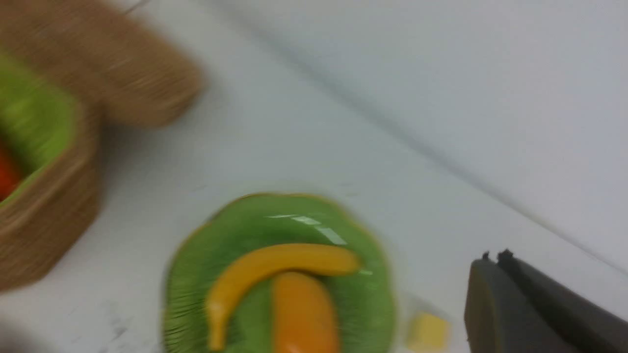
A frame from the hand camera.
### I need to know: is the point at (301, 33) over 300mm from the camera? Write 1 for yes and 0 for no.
1

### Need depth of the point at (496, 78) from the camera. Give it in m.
Around 0.506m.

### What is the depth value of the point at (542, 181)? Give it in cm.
About 57.0cm.

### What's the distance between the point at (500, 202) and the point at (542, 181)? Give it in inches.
About 3.5in.

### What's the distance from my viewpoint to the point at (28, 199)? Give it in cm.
Somewhere near 34.8cm.

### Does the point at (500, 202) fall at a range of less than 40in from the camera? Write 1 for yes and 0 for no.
1

